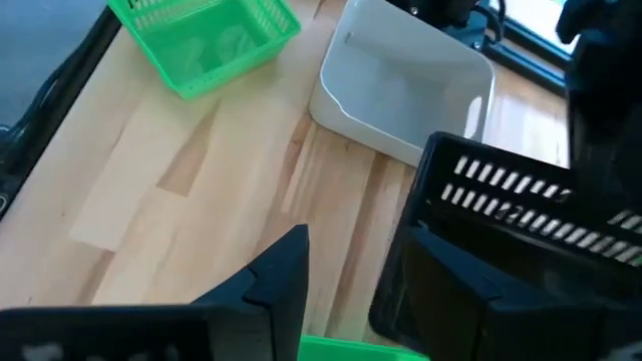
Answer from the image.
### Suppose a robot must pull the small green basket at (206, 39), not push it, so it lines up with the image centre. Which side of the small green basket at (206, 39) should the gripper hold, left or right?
right

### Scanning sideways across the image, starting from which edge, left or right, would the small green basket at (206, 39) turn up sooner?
left

